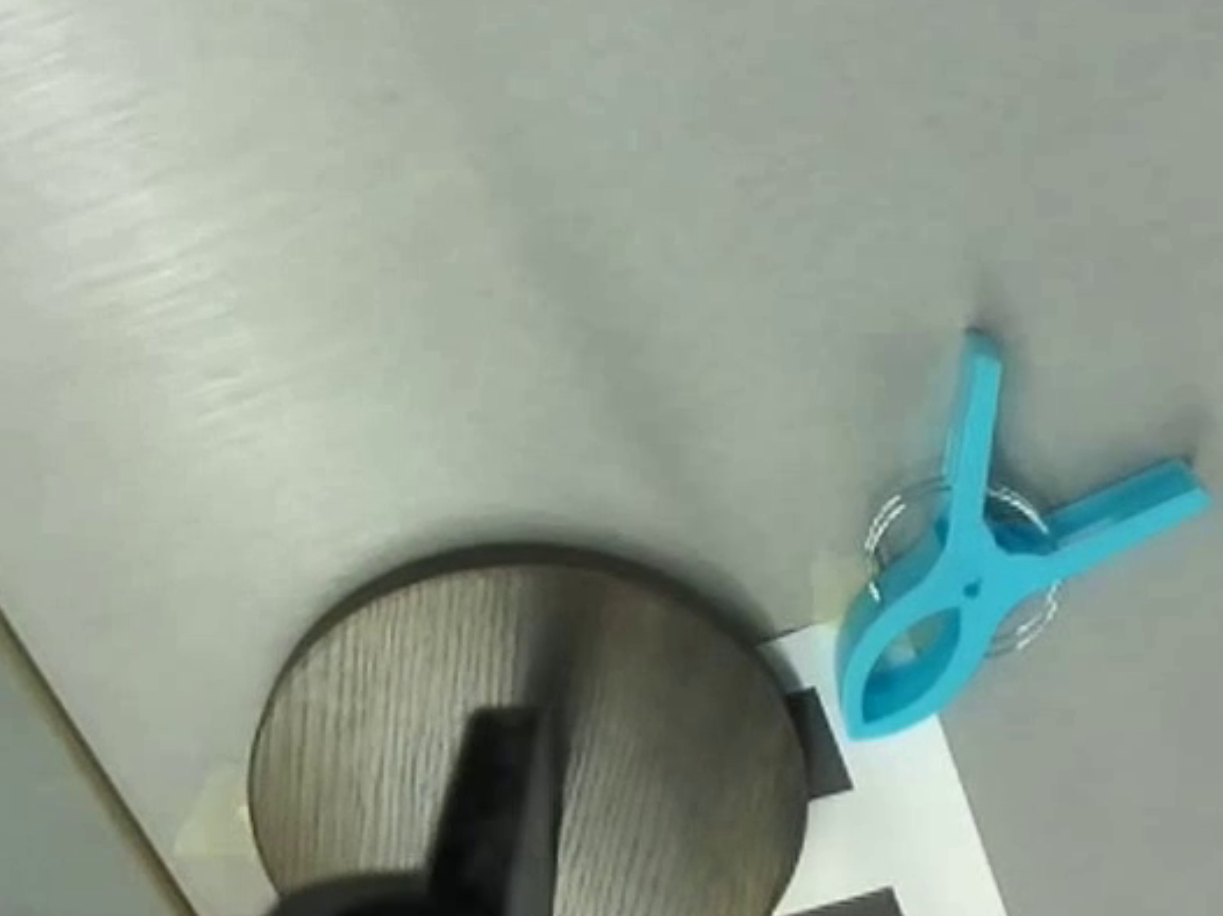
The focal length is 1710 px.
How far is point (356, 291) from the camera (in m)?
0.451
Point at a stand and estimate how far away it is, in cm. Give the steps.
Pixel: (673, 775)
Edge pixels: (285, 665), (801, 852)
Span in pixels = sqrt((801 - 285)**2 + (852 - 665)**2) = 549 px
Real span ~ 16.3 cm
Depth = focal length * real span / span in pixels = 1710 * 16.3 / 549 = 50.8 cm
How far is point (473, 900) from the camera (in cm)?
12.4
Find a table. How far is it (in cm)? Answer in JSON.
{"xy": [893, 101], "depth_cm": 43.0}
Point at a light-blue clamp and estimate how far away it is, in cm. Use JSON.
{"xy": [968, 573], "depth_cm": 46.7}
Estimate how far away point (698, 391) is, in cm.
46.6
